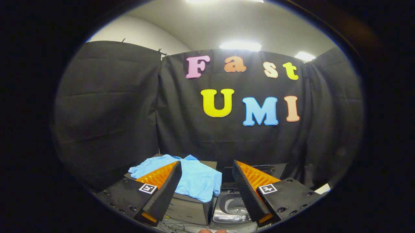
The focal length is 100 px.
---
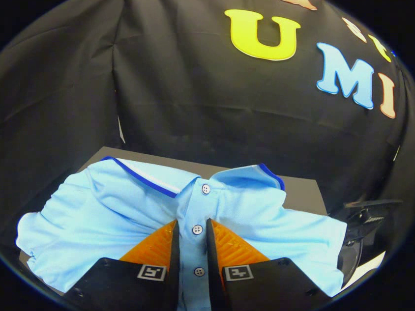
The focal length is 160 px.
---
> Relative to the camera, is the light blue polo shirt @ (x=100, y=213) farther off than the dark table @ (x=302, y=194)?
No.
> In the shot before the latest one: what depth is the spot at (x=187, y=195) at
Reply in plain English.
About 23.4 cm.
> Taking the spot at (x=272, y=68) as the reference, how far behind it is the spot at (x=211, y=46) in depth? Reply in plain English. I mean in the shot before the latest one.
119.4 cm, approximately.
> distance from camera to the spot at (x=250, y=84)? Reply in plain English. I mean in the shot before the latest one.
Roughly 89.8 cm from the viewpoint.
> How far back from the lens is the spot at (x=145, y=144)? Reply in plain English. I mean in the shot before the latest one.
Maybe 82.2 cm.
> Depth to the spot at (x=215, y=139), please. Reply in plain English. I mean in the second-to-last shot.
Looks like 97.7 cm.
